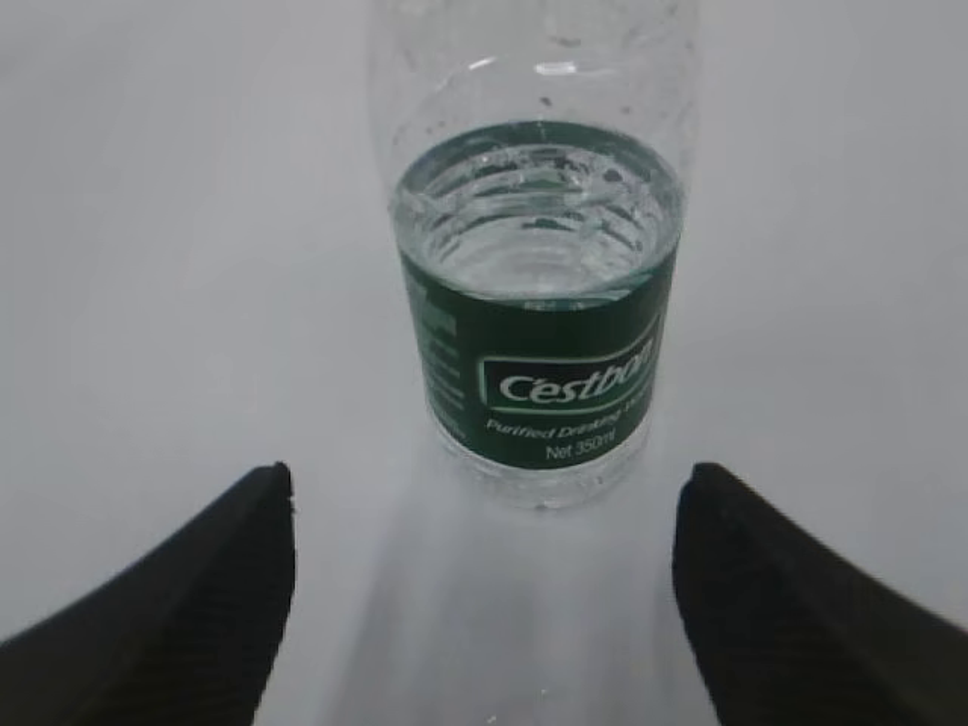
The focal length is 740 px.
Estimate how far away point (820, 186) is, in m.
0.271
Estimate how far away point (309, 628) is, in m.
0.176
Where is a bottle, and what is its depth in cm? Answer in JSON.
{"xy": [481, 170], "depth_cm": 12.4}
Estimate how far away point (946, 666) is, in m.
0.068
